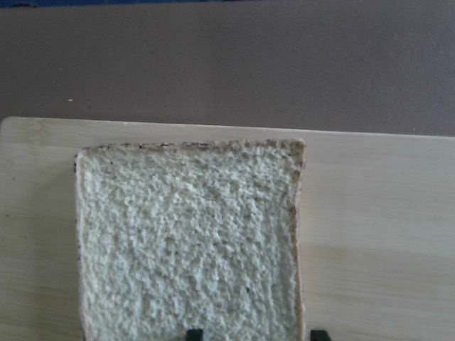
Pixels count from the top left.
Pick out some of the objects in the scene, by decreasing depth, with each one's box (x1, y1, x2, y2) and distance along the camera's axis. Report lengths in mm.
- wooden cutting board: [0, 117, 455, 341]; 157 mm
- white bread slice: [76, 140, 304, 341]; 153 mm

